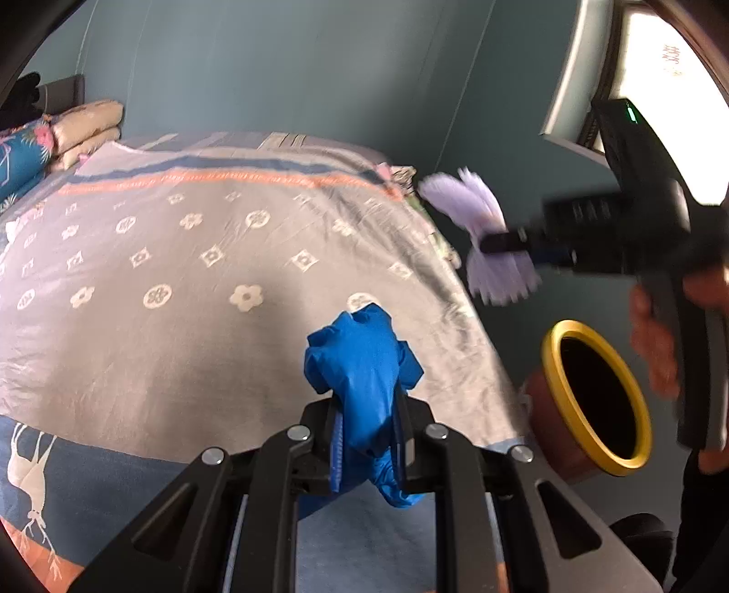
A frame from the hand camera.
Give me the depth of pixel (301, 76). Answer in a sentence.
Along the camera's viewing axis, pixel (301, 76) is 108.9 cm out.
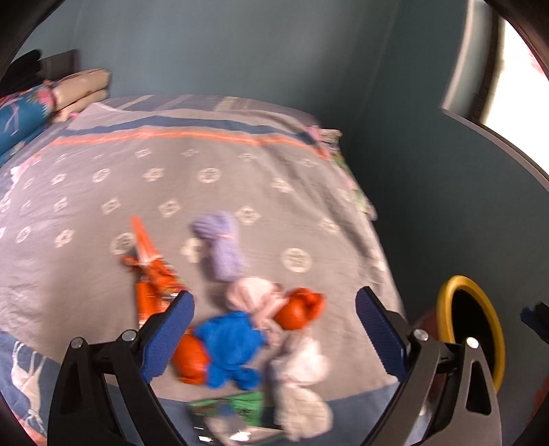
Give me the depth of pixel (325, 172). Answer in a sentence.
Along the camera's viewing axis, pixel (325, 172) is 50.3 cm out.
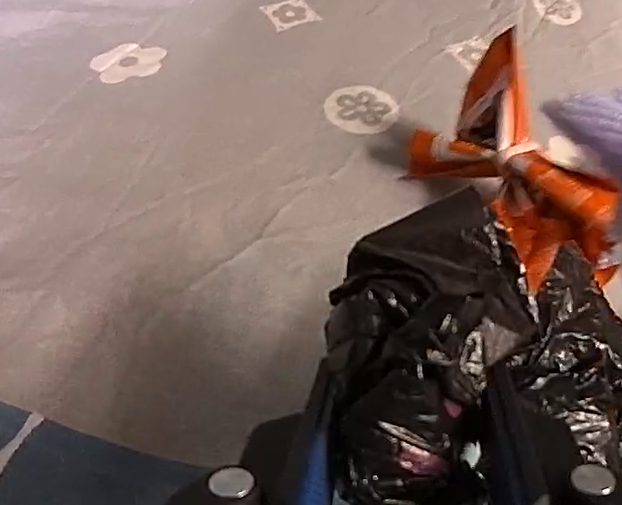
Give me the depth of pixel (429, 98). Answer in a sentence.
Along the camera's viewing axis, pixel (429, 98) is 33.8 cm out.
